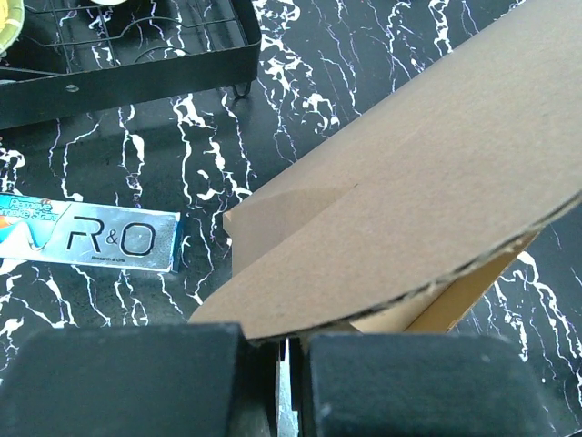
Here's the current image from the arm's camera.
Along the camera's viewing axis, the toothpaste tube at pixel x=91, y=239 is 26.3 cm out.
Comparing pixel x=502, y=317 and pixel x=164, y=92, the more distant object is pixel x=502, y=317.
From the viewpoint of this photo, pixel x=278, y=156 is 34.9 cm away.
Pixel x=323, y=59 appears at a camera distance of 38.5 cm.
